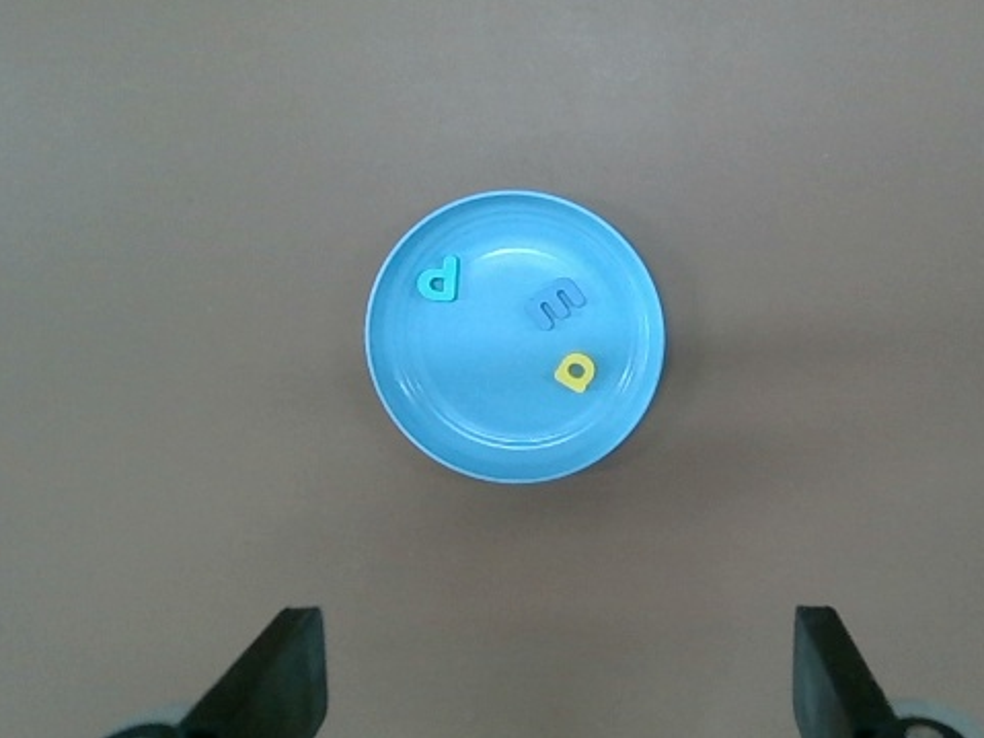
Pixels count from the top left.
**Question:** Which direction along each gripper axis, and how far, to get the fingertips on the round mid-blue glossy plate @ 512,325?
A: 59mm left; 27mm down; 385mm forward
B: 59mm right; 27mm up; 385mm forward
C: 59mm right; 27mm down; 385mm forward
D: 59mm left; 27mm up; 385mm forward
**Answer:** D

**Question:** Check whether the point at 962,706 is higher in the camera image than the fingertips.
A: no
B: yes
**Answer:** A

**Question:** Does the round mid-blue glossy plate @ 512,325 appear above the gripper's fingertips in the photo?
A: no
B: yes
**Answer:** B

